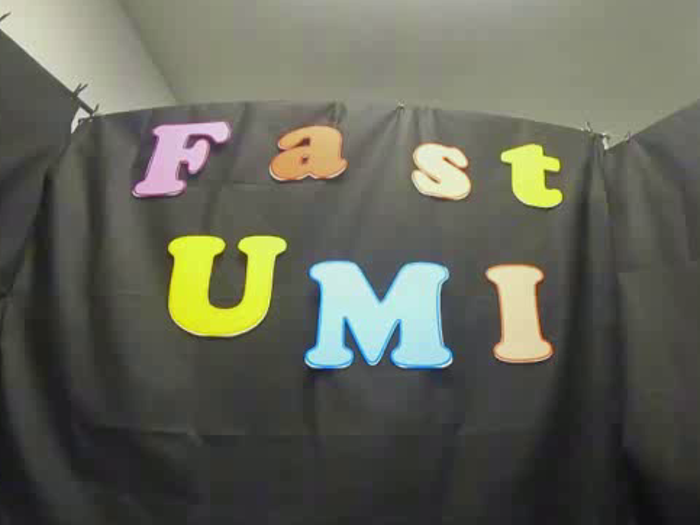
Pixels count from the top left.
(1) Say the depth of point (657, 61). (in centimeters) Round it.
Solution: ~228 centimeters.
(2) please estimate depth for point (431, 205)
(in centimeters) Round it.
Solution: ~140 centimeters.
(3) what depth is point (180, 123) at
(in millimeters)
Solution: ~1585 millimeters.
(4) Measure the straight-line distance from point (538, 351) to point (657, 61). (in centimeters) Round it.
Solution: ~250 centimeters.
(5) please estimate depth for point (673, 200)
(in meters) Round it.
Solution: ~1.12 meters.
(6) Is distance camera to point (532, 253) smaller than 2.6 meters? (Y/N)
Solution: Y.
